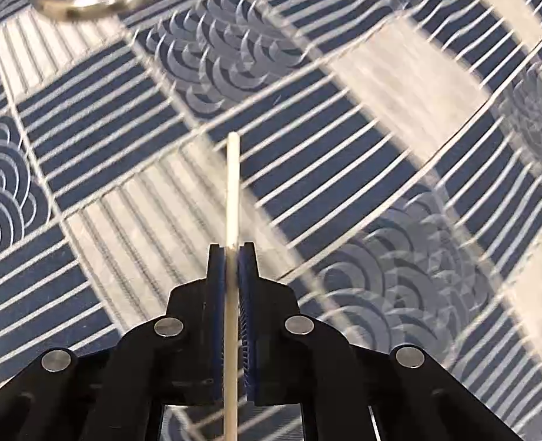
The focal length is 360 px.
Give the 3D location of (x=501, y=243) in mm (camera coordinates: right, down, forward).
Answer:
(116, 16, 156)

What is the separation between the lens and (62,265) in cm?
13.5

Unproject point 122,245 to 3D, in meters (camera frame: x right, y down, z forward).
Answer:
(-0.061, 0.011, 0.141)

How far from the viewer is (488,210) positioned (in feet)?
0.52

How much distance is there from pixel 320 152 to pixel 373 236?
4.4 cm

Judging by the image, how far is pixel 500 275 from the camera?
0.501ft

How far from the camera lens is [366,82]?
16.9 centimetres

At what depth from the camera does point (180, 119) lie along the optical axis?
0.510 feet

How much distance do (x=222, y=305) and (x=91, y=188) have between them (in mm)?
91

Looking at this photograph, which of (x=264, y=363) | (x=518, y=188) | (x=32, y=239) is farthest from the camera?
(x=518, y=188)

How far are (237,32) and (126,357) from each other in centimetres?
16.3

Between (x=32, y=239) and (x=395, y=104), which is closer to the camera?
(x=32, y=239)

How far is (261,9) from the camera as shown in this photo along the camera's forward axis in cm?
17.5

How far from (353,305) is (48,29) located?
0.22m

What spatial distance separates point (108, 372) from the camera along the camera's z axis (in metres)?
0.07

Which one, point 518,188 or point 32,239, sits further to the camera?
point 518,188

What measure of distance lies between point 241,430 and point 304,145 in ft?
0.41

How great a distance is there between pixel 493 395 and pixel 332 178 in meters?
0.14

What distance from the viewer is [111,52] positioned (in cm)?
16.1

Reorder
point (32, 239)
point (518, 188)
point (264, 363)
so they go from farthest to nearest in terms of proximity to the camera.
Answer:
point (518, 188) > point (32, 239) > point (264, 363)

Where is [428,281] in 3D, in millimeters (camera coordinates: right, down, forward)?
(70, 29, 149)

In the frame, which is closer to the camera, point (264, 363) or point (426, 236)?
point (264, 363)

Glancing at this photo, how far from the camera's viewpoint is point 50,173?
143 mm
